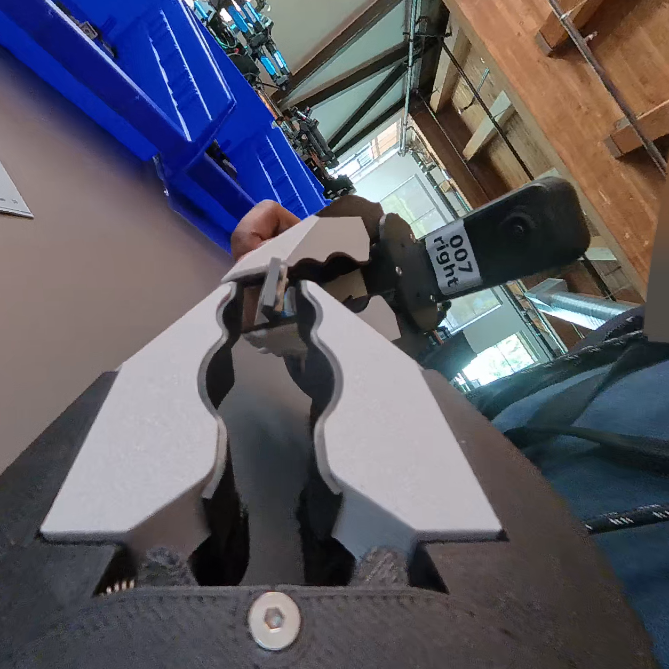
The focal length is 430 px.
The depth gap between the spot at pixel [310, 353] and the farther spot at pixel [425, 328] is 0.153 m.
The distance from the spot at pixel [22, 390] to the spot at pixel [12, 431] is 0.019 m.
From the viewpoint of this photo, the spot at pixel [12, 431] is 0.141 m away.
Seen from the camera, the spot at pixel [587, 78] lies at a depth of 4.540 m.
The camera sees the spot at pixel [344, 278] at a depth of 0.241 m.
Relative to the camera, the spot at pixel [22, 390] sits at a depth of 0.153 m.
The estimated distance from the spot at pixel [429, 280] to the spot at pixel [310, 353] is 0.189 m.
